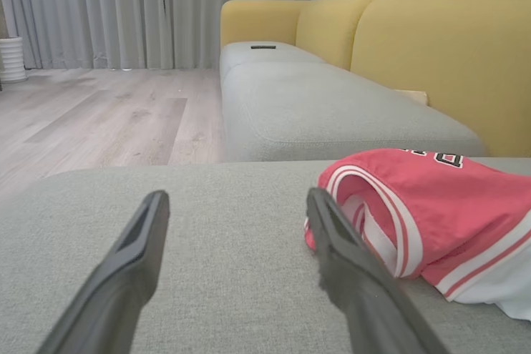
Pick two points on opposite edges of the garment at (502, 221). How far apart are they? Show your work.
Actual size ≈ 11.2 cm
Endpoints: (469, 302), (522, 176)
Size in the image = √((522 - 469)² + (302 - 176)²) = 137 px
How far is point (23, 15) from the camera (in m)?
3.510
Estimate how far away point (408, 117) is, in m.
0.841
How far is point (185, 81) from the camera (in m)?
3.120
